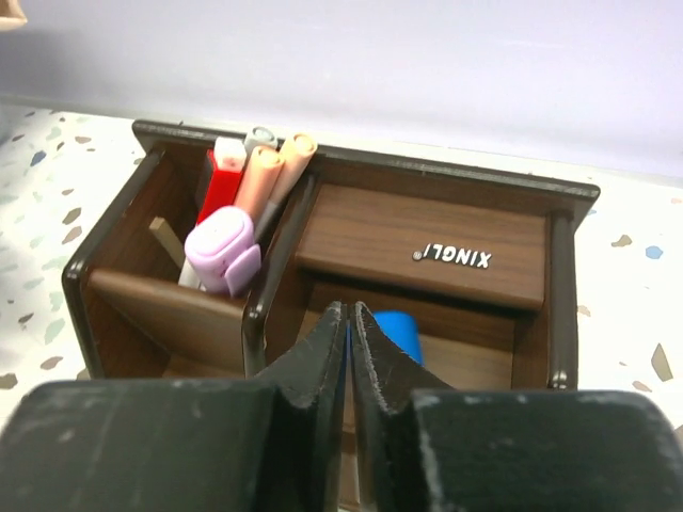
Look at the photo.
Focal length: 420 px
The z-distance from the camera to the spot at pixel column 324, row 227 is 17.9 cm.
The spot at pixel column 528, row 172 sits 36.7 cm from the camera.
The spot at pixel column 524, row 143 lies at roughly 39.2 cm from the camera.
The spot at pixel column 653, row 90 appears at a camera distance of 32.7 cm.
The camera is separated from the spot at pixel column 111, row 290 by 15.7 cm.
